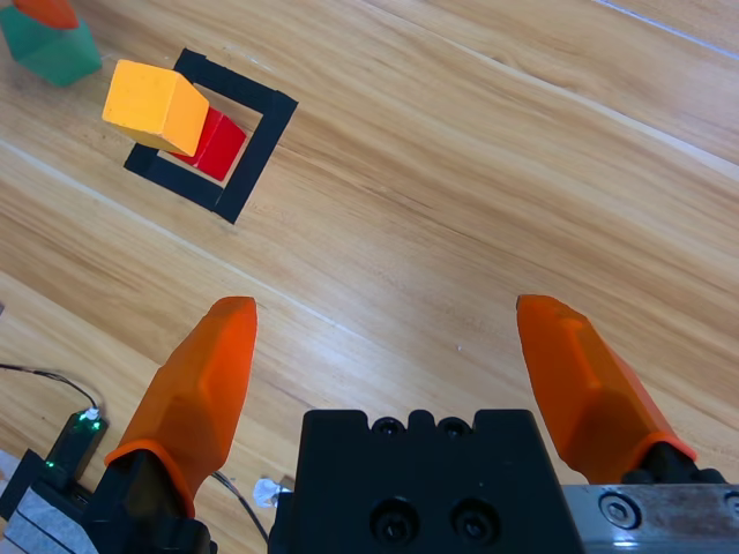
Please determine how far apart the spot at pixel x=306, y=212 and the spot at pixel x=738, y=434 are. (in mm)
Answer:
327 mm
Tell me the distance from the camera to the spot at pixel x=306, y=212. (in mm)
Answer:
330 mm
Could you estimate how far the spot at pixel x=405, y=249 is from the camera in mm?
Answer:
321 mm
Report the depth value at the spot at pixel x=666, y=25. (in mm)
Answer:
306 mm
